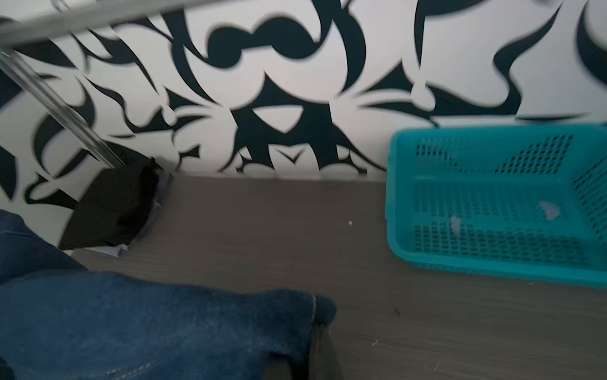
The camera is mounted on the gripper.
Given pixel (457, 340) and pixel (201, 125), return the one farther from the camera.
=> pixel (201, 125)
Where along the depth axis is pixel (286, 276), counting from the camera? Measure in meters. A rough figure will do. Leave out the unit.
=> 0.55
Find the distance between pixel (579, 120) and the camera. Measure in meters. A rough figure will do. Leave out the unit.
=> 0.45
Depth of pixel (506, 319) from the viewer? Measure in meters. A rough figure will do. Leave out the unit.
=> 0.41
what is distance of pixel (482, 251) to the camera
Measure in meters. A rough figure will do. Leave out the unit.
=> 0.47
